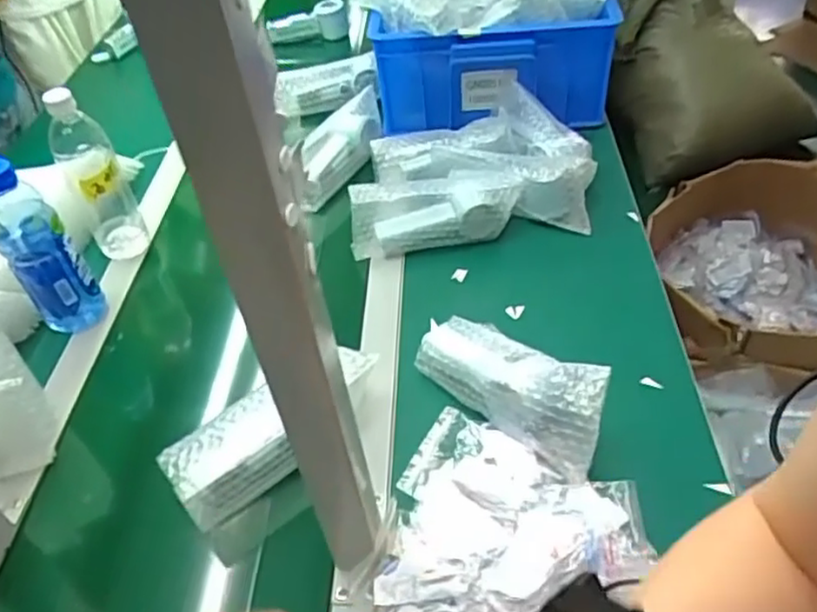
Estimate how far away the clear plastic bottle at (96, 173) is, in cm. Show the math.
Endpoints: (51, 89), (136, 256)
Real span ≈ 23.5 cm
Span in pixels = √((136 − 51)² + (256 − 89)²) = 187 px
Focal length ≈ 690 px
Depth = focal length × real span ÷ span in pixels = 690 × 23.5 ÷ 187 = 86.7 cm
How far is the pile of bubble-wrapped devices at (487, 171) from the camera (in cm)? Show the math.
Endpoints: (348, 192), (596, 162)
Real span ≈ 33.5 cm
Span in pixels = √((596 − 348)² + (192 − 162)²) = 250 px
Depth = focal length × real span ÷ span in pixels = 690 × 33.5 ÷ 250 = 92.5 cm
